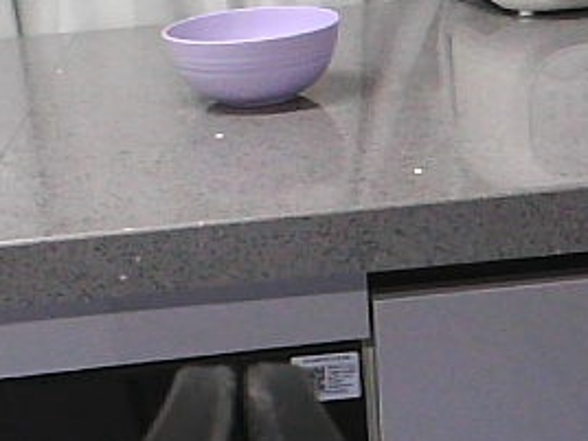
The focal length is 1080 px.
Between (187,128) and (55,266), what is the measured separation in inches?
8.25

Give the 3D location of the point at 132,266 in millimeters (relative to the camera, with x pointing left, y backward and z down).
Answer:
(88, -601, 25)

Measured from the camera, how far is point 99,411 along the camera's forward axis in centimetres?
64.9

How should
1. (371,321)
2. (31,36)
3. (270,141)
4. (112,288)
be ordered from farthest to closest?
(31,36), (270,141), (371,321), (112,288)

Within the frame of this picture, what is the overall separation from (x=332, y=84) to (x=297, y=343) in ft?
0.948

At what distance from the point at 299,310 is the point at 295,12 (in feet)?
1.062

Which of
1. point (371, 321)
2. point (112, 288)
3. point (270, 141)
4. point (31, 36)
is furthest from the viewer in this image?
point (31, 36)

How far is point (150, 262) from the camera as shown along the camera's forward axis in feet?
1.973

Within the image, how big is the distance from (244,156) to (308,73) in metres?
0.120

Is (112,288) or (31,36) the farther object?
(31,36)

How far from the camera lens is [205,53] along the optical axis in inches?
30.35

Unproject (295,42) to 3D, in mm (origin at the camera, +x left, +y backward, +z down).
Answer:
(-1, -770, -126)

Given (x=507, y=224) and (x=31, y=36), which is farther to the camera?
(x=31, y=36)

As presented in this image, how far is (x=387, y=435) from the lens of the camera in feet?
2.197

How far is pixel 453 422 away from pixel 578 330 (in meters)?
0.092

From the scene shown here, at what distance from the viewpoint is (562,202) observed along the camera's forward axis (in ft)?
1.997

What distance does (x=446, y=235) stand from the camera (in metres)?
0.611

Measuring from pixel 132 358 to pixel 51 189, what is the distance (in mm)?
120

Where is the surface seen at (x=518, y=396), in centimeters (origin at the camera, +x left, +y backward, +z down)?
(-13.3, -66.5, 10.4)

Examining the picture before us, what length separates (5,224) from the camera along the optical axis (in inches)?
24.42

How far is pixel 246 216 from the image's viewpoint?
1.979 feet

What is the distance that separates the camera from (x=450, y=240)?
2.007ft

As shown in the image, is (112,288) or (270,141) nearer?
(112,288)
